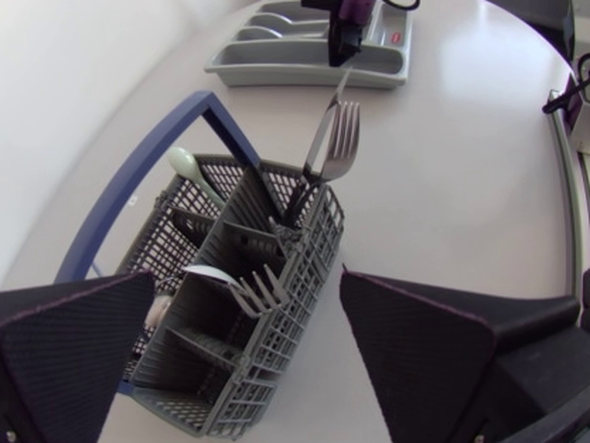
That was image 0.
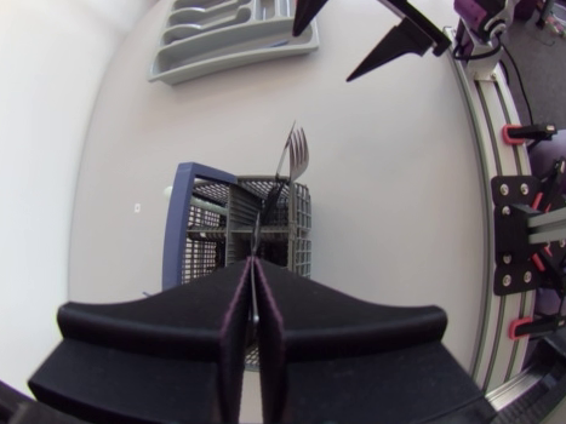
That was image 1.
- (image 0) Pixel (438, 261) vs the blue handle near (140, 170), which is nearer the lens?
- The blue handle near (140, 170)
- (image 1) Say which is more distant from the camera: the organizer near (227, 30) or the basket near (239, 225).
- The organizer
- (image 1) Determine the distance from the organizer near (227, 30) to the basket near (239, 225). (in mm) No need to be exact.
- About 395 mm
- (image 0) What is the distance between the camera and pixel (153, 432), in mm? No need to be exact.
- About 278 mm
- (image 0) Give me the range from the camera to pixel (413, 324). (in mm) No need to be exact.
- About 76 mm
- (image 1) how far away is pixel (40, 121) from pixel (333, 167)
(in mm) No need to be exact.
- About 700 mm
